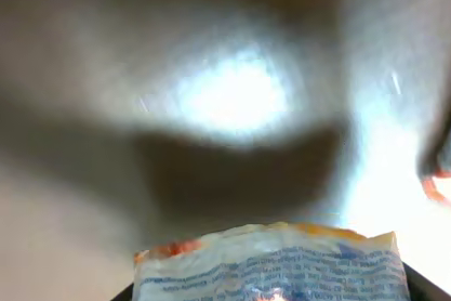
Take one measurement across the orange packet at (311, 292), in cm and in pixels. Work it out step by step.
True span ≈ 5.5 cm
Opposite edges: (132, 292), (409, 292)
Span in the image = 409 - 132 = 277 px
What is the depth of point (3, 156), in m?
0.076
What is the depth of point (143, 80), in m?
0.068
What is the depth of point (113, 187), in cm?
8.9
